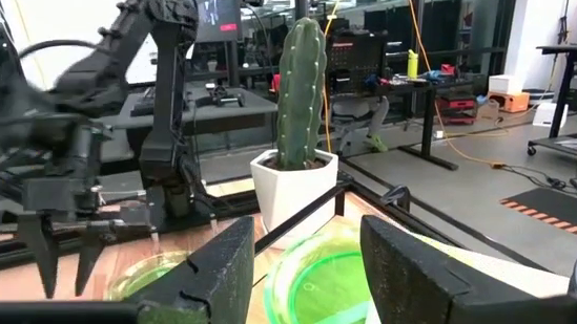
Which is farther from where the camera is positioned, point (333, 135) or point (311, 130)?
point (333, 135)

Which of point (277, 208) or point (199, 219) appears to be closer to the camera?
point (277, 208)

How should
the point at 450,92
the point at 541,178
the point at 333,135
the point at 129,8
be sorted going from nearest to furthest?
the point at 129,8 < the point at 541,178 < the point at 333,135 < the point at 450,92

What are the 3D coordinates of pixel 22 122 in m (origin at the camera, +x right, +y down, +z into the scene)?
(-0.267, -0.040, 0.336)

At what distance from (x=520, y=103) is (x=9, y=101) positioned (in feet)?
18.63

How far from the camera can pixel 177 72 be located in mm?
592

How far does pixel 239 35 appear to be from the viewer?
0.95 metres

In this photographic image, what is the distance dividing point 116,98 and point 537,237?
241.5 centimetres

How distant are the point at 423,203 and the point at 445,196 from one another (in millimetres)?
250

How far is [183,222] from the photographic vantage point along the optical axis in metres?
0.64

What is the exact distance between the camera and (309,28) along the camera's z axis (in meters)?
0.48

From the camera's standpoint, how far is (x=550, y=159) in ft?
10.58

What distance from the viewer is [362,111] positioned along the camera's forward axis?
140.83 inches

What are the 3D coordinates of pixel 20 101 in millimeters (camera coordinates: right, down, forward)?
(-267, -61, 333)

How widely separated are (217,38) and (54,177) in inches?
31.80

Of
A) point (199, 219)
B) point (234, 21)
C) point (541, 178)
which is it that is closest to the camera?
point (199, 219)

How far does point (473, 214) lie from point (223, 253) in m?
2.64

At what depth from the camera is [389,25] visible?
4.03 m

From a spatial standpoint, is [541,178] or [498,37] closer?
[541,178]

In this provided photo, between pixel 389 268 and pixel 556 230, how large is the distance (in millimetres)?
2632

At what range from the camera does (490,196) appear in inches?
102.01

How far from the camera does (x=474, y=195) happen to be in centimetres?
262.2

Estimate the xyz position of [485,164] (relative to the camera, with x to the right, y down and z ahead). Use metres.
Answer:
(1.807, 0.022, 3.207)
